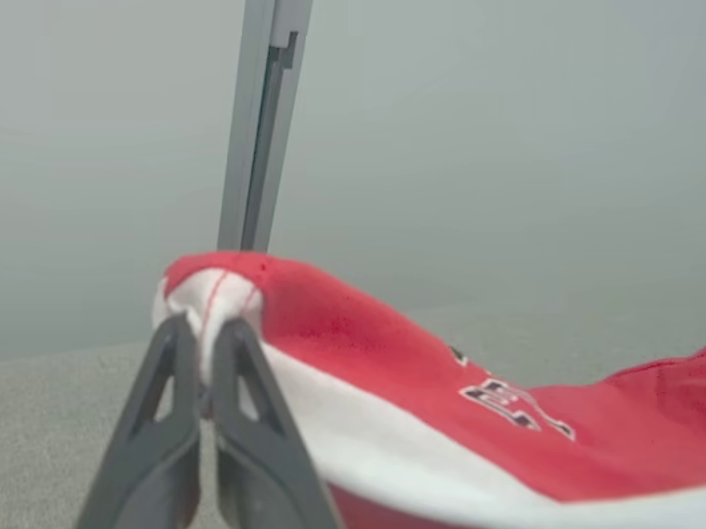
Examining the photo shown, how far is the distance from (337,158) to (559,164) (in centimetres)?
31.9

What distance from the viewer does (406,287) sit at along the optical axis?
2.832 ft

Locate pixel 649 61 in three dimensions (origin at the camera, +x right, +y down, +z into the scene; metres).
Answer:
(0.351, -0.244, 0.868)

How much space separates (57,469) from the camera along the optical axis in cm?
26.9

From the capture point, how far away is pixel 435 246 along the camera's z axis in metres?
0.852

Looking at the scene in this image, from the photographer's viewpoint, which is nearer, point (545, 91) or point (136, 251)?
point (136, 251)

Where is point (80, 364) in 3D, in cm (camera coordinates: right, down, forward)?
(-15.5, 5.8, 35.3)

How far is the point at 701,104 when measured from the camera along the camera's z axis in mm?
956

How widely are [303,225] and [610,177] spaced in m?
0.447

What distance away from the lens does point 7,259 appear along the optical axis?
56.4cm

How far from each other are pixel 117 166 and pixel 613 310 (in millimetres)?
436

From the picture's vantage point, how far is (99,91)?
0.540m

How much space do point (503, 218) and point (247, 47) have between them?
427mm

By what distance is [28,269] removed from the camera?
579 mm

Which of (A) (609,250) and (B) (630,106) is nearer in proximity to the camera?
(B) (630,106)

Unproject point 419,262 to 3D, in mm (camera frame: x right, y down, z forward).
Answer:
(81, -3, 854)

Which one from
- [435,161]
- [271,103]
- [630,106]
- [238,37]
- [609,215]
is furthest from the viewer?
[609,215]

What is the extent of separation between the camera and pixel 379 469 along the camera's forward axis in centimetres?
10.9

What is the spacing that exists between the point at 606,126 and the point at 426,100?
28.2cm

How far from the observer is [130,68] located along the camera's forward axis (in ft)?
1.794

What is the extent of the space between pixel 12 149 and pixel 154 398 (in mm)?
527

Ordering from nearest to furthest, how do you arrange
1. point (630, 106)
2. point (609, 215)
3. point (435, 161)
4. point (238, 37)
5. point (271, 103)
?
point (238, 37) < point (271, 103) < point (435, 161) < point (630, 106) < point (609, 215)
